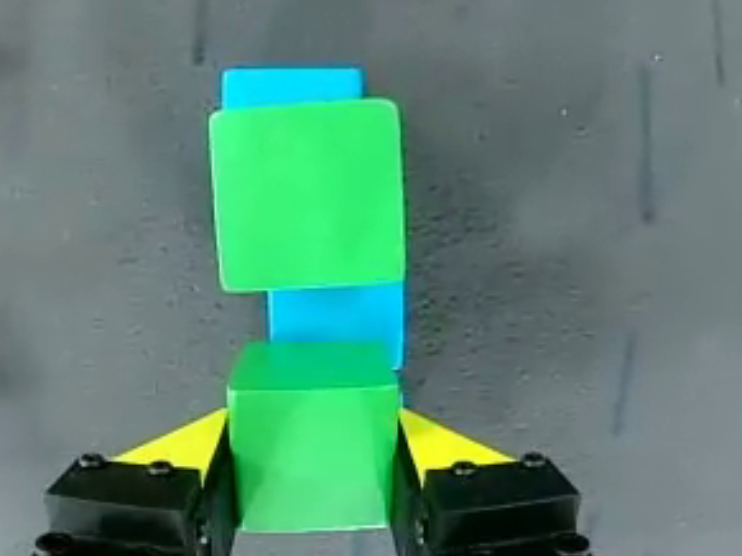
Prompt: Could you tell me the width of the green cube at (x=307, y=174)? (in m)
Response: 0.029 metres

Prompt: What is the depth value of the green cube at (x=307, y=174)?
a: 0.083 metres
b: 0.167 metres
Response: a

